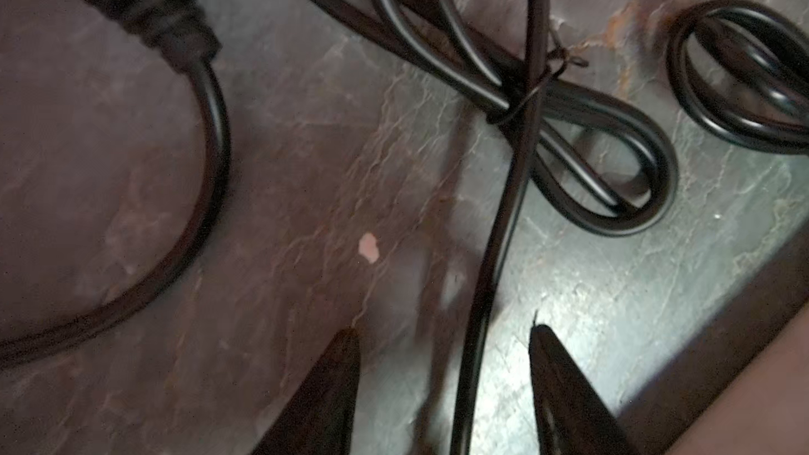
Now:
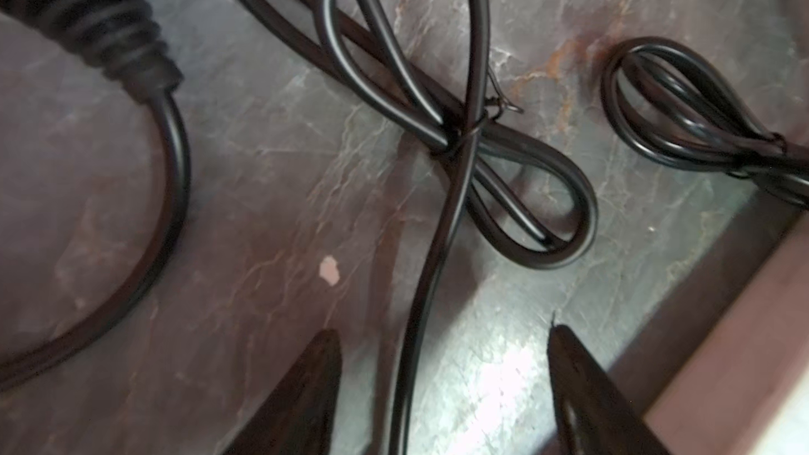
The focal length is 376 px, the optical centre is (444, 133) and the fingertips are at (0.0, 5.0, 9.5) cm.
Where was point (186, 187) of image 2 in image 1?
[226, 159]
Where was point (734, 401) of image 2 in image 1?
out of view
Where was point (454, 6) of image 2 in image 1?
out of view
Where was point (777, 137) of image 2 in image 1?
out of view
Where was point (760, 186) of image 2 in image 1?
out of view
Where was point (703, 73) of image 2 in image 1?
[790, 40]
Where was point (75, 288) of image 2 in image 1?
[124, 256]
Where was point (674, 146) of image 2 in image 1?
[751, 124]
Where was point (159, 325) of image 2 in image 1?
[203, 295]
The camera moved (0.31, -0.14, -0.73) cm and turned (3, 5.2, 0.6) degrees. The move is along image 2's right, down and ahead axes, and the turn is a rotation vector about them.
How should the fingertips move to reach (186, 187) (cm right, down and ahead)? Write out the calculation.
In image 1: (226, 159)
Lens distortion: small
Corrected for the turn = (226, 159) rotated by (-3, -5.2, -0.6) degrees = (177, 184)
Parallax in x = 177 - 186 = -9 px, too small to triangulate
Depth by eye ≈ 9.1 cm
Right of the camera = (x - centre x) * depth / focal length = (186 - 444) * 9.1 / 376 = -6.2 cm
Down from the camera = (y - centre y) * depth / focal length = (187 - 133) * 9.1 / 376 = 1.3 cm
Offset = (right, down, depth) - fingertips = (-6.2, 1.3, 9.1) - (0.0, 5.0, 9.5) = (-6.2, -3.7, -0.4) cm
Would closing now pinch that exact spot? no
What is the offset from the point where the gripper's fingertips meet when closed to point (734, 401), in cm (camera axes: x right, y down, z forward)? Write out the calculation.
In image 1: out of view, so can't triangulate
Depth by eye ≈ 11.6 cm
Right of the camera ≈ 9.0 cm
Down from the camera ≈ 7.8 cm
Offset = (right, down, depth) - fingertips = (9.0, 7.8, 11.6) - (0.0, 5.0, 9.5) = (9.0, 2.8, 2.1) cm
Would closing now pinch that exact spot? no
